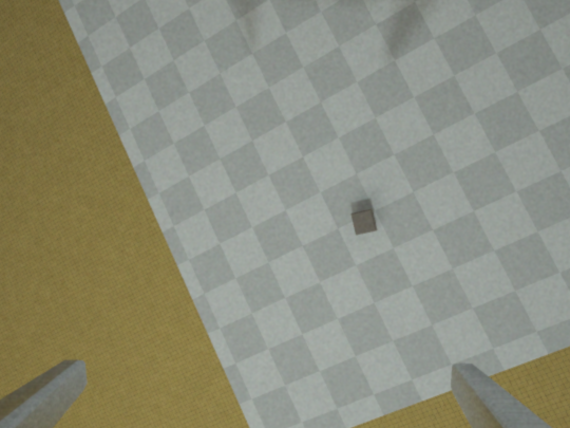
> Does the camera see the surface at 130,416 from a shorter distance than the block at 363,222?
no
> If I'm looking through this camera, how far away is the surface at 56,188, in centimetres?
approximately 147.8 cm
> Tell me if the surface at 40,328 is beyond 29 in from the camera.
yes
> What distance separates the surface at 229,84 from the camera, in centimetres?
approximately 43.6 cm
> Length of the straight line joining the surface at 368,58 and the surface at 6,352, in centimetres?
approximately 171.5 cm
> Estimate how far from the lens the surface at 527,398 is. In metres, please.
approximately 1.099 m
